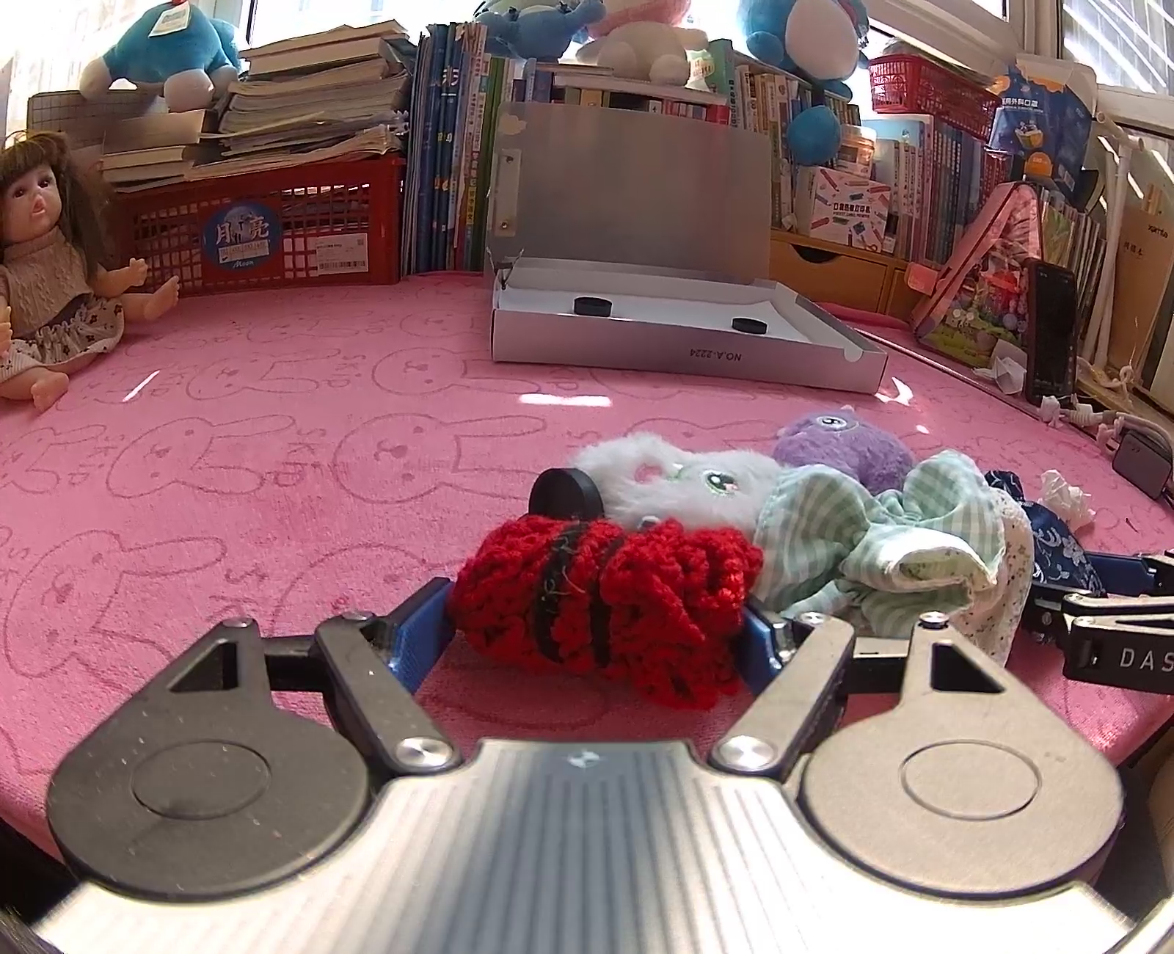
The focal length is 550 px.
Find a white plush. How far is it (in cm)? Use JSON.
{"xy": [683, 478], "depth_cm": 17.9}
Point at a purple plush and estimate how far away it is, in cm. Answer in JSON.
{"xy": [844, 448], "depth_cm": 22.7}
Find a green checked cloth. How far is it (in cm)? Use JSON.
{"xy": [881, 536], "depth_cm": 13.9}
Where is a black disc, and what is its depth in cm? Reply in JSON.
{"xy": [566, 496], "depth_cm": 18.1}
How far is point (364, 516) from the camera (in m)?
0.206
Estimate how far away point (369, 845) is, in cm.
4.2
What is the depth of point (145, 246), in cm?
46.0
